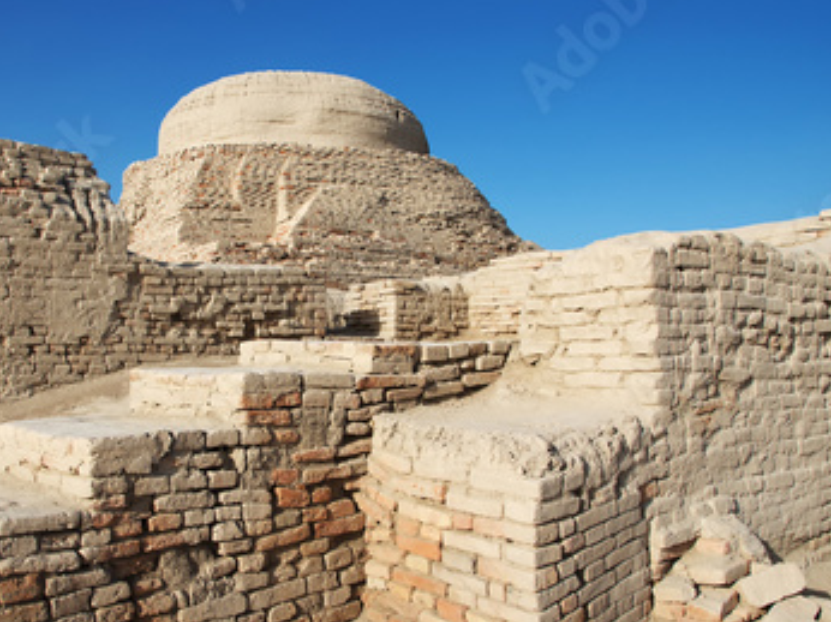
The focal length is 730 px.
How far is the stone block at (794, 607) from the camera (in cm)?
385.2
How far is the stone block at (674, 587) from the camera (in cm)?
387.3
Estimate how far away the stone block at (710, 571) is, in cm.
395.5
